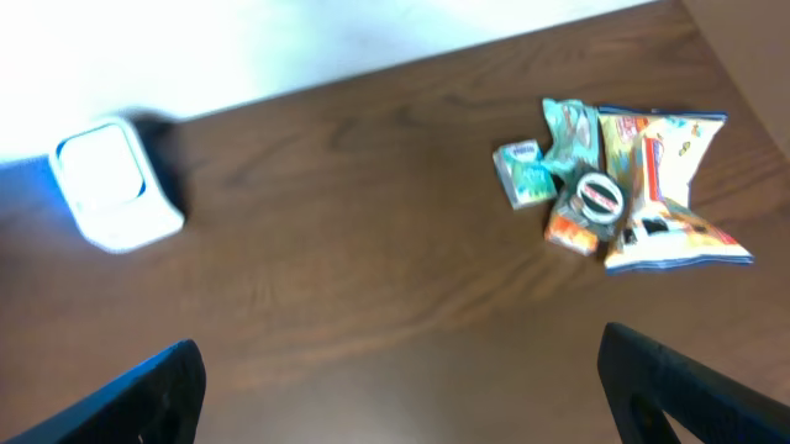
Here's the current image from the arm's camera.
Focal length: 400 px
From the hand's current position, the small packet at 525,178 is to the right.
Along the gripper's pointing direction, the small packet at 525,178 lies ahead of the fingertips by 15.0 inches.
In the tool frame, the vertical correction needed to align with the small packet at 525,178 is 3.1 inches down.
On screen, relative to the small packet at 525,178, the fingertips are lower.
